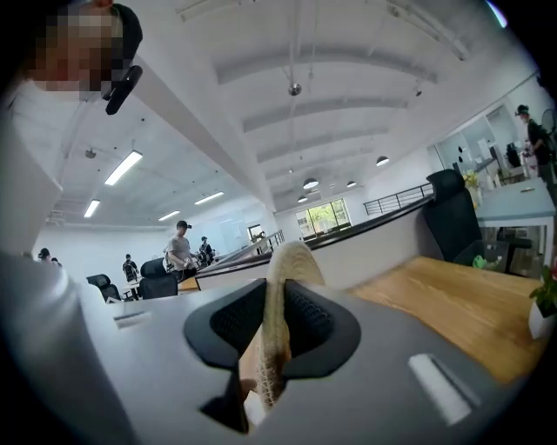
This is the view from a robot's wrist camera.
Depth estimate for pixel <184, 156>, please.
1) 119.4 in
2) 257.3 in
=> 1)
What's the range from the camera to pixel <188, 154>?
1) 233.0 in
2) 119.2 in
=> 2)
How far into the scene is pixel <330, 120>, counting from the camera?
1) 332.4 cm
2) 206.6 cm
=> 1)
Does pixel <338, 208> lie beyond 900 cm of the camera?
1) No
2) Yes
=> 1)
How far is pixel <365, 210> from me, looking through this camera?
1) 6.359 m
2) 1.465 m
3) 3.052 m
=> 1)
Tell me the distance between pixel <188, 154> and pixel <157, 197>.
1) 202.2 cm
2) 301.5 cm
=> 2)
